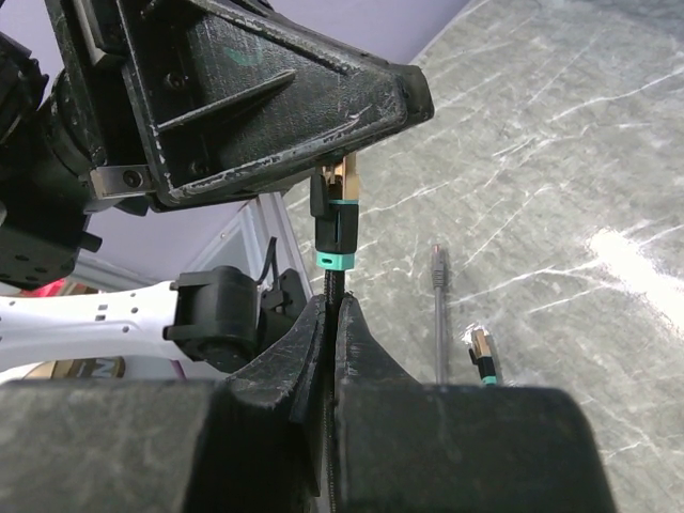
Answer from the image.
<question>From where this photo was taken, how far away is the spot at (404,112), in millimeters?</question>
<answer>106 mm</answer>
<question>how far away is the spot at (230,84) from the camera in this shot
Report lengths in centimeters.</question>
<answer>13.1 cm</answer>
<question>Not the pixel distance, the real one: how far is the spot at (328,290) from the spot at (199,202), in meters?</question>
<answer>0.053 m</answer>
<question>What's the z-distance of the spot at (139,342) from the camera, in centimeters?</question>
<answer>36.5 cm</answer>
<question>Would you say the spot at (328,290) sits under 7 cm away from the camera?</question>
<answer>no</answer>
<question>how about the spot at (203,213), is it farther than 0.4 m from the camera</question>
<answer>yes</answer>
